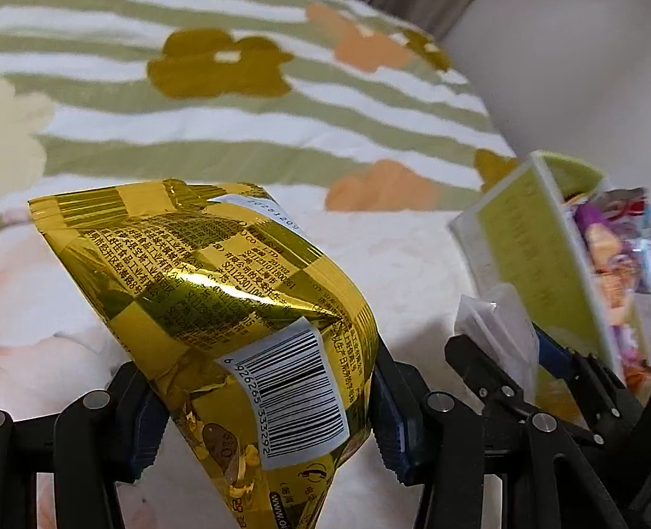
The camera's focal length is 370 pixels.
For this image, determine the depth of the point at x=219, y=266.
7.9 cm.
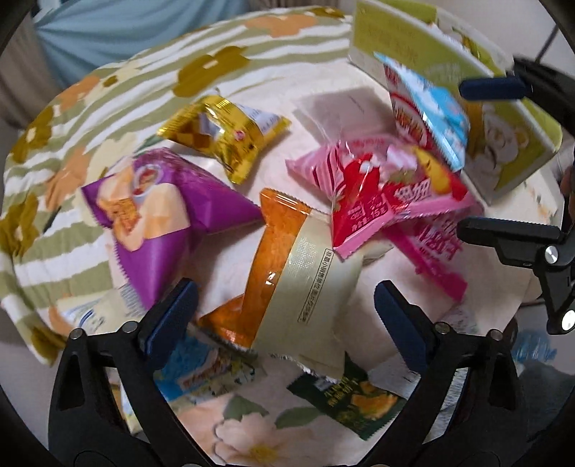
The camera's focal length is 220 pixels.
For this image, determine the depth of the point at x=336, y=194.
12.8 cm.
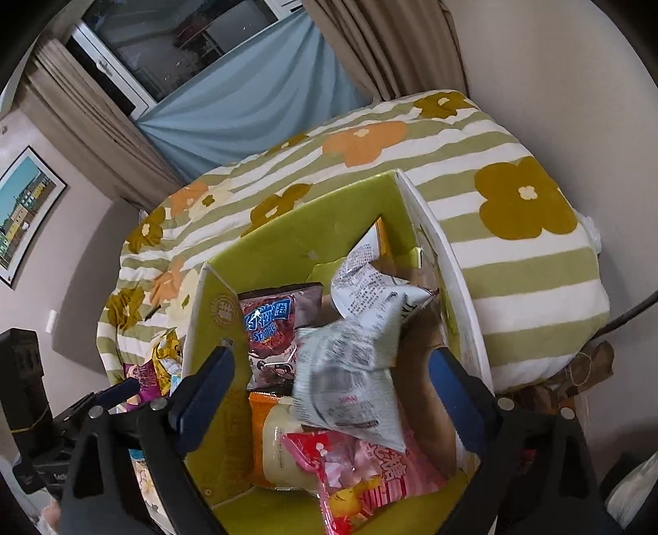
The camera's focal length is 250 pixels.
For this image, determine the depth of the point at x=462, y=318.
13.5 cm.
